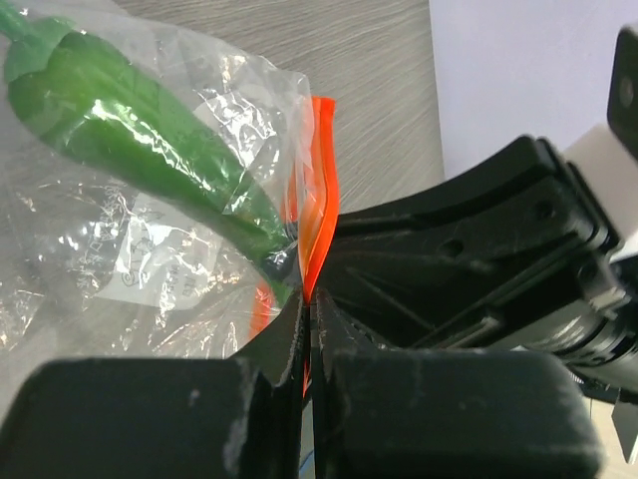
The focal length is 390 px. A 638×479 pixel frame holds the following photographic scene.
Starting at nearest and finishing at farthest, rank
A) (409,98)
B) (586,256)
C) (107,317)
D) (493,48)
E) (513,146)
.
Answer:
(586,256) < (513,146) < (107,317) < (409,98) < (493,48)

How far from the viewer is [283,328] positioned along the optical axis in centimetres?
9.7

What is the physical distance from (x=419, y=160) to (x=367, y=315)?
1.570 feet

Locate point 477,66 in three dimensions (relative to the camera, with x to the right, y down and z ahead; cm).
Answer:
(25.6, -28.6, 63.4)

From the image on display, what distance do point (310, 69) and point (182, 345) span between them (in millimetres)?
269

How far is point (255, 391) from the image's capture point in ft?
0.132

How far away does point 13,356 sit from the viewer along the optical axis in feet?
0.651

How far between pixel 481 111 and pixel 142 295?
0.627 meters

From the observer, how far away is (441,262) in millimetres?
148

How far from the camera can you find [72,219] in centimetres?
22.1

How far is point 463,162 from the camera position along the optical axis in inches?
29.01

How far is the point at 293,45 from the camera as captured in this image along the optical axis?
0.345m

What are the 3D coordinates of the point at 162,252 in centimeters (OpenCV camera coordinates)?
(-10.7, 0.8, 26.7)

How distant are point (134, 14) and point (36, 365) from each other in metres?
0.207

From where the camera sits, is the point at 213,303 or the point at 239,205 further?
the point at 213,303

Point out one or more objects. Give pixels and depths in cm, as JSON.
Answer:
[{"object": "chili", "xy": [130, 130], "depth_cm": 15.7}]

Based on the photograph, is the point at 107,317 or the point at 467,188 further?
the point at 107,317

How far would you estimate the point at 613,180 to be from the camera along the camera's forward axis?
0.474 ft
